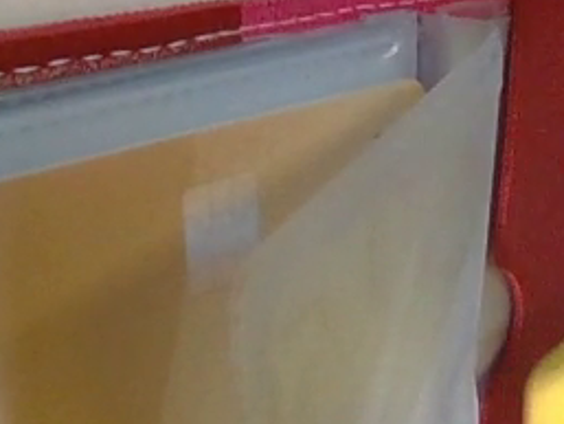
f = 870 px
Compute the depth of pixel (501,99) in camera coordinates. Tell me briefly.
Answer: 11.1 centimetres, roughly.
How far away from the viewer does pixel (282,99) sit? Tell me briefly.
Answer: Maybe 7.8 centimetres.
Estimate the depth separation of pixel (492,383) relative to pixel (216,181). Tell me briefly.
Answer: My estimate is 5.0 centimetres.
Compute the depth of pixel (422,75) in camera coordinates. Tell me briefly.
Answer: Looks like 9.6 centimetres.
